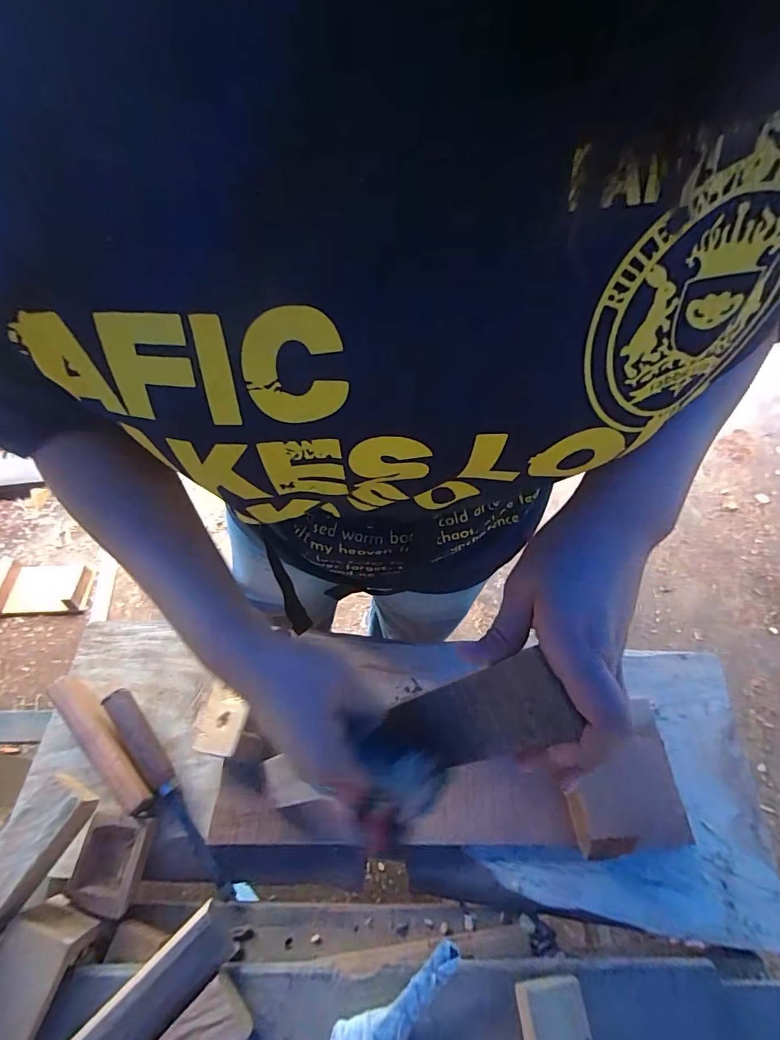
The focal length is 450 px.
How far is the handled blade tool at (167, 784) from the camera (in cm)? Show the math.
Edges: (111, 692), (232, 900)
True span parallel to the image plane ≈ 26.9 cm
Span in pixels = sqrt((232 - 111)^2 + (900 - 692)^2) = 241 px
Distance from the camera = focal length * true span / span in pixels = 450 * 26.9 / 241 = 50.2 cm
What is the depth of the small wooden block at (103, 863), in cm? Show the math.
Edges: (131, 818), (93, 916)
True span parallel to the image plane ≈ 11.2 cm
Span in pixels = sqrt((131 - 93)^2 + (916 - 818)^2) = 105 px
Distance from the camera = focal length * true span / span in pixels = 450 * 11.2 / 105 = 48.0 cm
